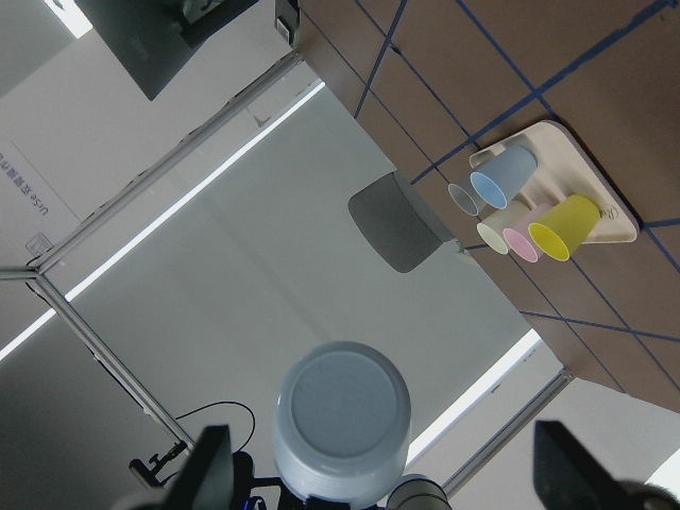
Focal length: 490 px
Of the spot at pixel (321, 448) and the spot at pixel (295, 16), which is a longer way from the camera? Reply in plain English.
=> Between the spot at pixel (321, 448) and the spot at pixel (295, 16), the greater distance from the camera belongs to the spot at pixel (295, 16).
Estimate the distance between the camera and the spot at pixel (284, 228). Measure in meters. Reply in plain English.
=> The estimated depth of the spot at pixel (284, 228) from the camera is 2.27 metres.
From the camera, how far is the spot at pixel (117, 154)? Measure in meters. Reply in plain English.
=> The distance from the camera to the spot at pixel (117, 154) is 2.31 metres.
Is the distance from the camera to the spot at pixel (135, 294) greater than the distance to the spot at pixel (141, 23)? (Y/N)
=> Y
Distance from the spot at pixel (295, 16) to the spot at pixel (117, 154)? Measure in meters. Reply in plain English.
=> The 3D distance between the spot at pixel (117, 154) and the spot at pixel (295, 16) comes to 1.48 metres.
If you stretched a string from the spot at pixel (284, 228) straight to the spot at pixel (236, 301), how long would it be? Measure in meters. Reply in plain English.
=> The real-world distance between the spot at pixel (284, 228) and the spot at pixel (236, 301) is approximately 0.39 metres.
